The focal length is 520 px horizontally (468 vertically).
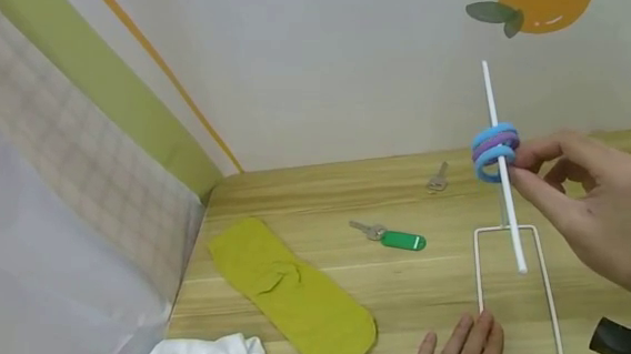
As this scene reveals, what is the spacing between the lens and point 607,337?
1.136ft

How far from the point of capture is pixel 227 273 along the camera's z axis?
26.87 inches

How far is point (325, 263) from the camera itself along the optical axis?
65.7cm

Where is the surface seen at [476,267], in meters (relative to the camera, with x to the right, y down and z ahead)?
(0.185, 0.117, 0.592)

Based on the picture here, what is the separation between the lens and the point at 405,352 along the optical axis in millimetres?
554

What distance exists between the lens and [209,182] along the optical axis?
0.784 metres

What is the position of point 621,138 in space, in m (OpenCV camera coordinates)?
(0.410, -0.054, 0.640)

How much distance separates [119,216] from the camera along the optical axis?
606 millimetres

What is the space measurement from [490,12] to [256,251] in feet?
1.401

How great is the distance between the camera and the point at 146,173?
27.20 inches

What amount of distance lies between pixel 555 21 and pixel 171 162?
47.9cm

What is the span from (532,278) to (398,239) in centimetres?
16.6

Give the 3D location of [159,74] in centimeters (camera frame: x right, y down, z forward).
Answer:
(-15.6, -11.7, 55.3)

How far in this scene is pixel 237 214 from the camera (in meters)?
0.749

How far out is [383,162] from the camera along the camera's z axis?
749mm

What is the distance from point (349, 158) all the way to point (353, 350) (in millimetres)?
296
